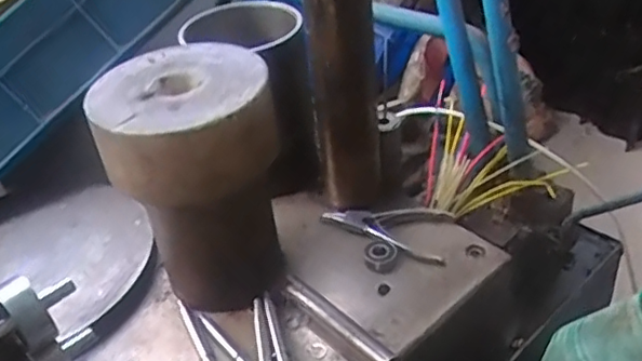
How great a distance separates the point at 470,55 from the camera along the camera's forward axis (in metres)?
0.791

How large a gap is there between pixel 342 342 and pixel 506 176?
337mm

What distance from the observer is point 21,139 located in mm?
753

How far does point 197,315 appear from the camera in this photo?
2.037 feet

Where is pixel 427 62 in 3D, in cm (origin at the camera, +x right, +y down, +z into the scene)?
(15.2, -16.9, 95.0)

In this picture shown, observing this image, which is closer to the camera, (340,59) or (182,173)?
(182,173)

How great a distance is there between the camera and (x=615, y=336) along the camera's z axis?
497 millimetres

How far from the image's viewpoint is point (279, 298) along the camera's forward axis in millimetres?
623

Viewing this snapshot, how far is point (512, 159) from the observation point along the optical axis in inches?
31.32

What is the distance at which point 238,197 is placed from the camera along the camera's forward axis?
562 mm

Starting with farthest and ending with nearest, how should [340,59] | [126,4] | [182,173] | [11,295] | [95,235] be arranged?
1. [126,4]
2. [95,235]
3. [340,59]
4. [182,173]
5. [11,295]

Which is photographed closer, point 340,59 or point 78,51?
point 340,59

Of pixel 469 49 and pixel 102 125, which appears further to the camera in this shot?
pixel 469 49

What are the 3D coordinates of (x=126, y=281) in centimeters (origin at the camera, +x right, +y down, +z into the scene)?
(-18.9, 9.9, 64.9)

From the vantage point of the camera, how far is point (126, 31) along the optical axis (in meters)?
0.787

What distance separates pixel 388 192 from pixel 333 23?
21.8 centimetres

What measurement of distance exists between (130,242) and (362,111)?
0.905ft

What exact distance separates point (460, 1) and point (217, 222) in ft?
1.281

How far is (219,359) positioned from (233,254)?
9.1 centimetres

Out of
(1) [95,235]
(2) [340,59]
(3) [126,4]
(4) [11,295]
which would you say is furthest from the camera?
(3) [126,4]

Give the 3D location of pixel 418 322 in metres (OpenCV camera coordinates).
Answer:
(0.088, 0.128, 0.597)

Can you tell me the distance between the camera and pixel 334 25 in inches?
23.96

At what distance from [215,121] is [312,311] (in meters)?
0.212
